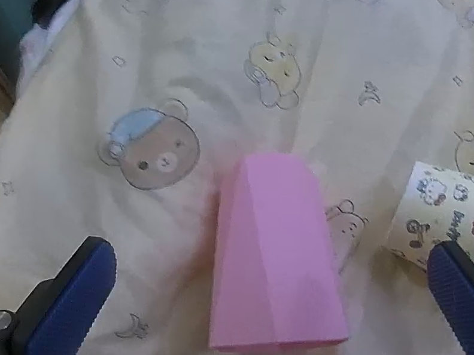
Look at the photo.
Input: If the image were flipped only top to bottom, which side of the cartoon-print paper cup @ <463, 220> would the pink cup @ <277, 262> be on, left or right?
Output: left
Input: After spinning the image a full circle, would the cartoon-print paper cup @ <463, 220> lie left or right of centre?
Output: right
